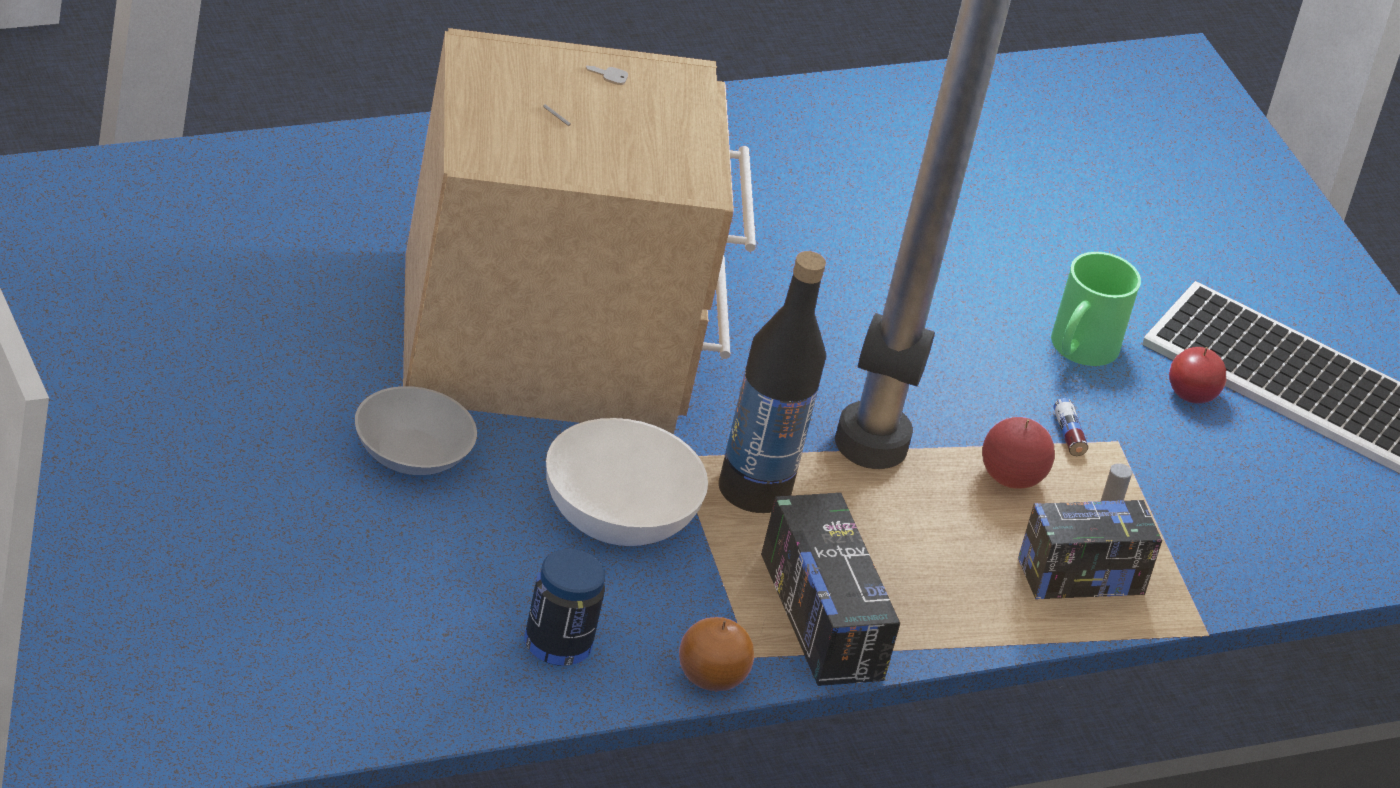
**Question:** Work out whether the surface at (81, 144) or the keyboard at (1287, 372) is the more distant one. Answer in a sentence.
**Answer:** Between the surface at (81, 144) and the keyboard at (1287, 372), the one lying at greater depth is the surface at (81, 144).

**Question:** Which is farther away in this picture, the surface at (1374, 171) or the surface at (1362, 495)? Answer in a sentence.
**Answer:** Comparing the surface at (1374, 171) with the surface at (1362, 495), the object at greater depth is the surface at (1374, 171).

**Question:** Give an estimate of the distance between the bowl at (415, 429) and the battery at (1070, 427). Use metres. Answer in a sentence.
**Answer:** The straight-line distance between the bowl at (415, 429) and the battery at (1070, 427) is 0.70 meters.

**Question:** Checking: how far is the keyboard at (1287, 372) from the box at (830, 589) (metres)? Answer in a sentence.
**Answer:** A straight line from the keyboard at (1287, 372) to the box at (830, 589) would be 0.74 meters long.

